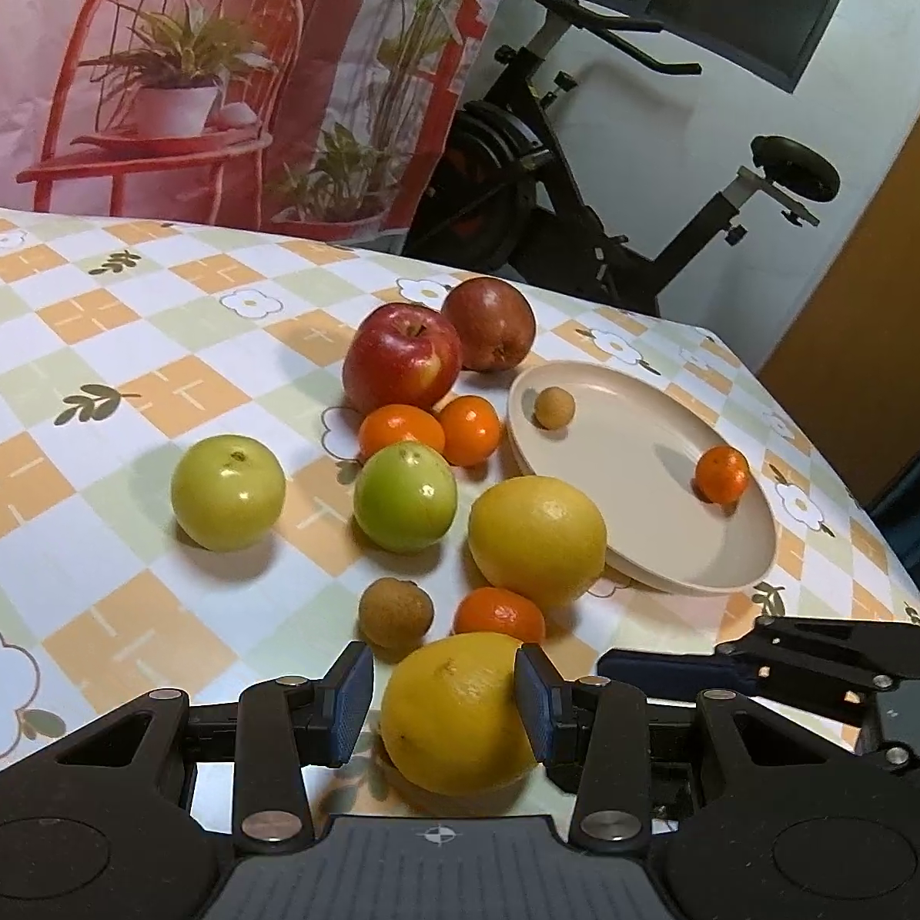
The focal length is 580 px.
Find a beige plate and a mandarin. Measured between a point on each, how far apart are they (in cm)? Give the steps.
Beige plate: at (644, 509), depth ≈ 33.8 cm
Mandarin: at (498, 617), depth ≈ 21.7 cm
Difference in the image plane ≈ 11.1 cm
Depth difference = 33.8 − 21.7 = 12.1 cm
Total distance = √(difference in the image plane² + depth difference²) = √(11.1² + 12.1²) = 16.4 cm
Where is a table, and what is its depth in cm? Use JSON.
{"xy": [68, 386], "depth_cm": 25.7}
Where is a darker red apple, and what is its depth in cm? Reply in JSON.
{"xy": [490, 324], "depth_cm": 34.8}
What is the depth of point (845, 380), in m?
0.75
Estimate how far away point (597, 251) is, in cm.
101.1
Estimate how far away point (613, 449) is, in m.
0.37
